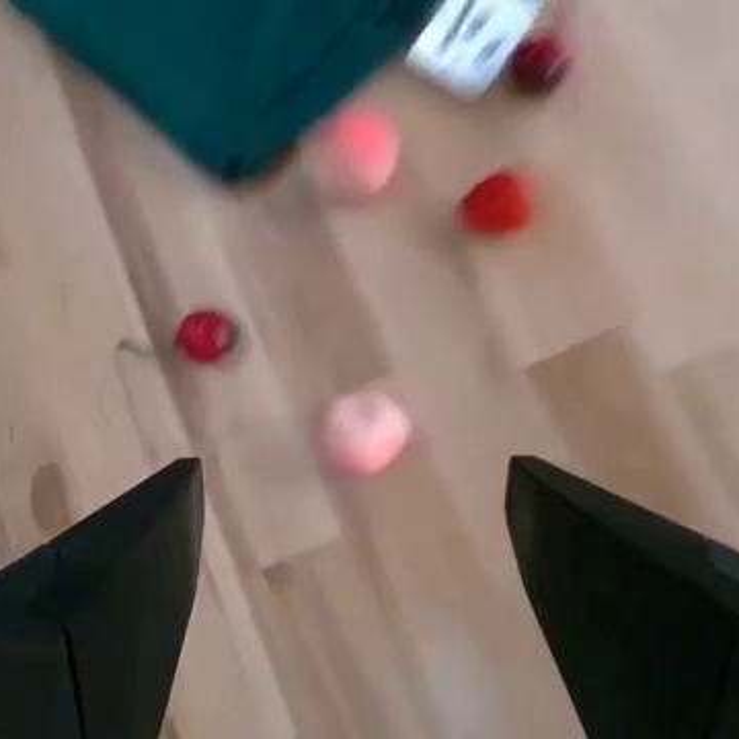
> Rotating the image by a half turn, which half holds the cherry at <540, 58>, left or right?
left
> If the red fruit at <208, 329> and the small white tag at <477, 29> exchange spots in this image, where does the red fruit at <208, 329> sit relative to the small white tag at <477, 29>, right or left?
right
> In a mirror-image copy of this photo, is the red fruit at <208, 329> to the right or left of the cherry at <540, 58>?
right
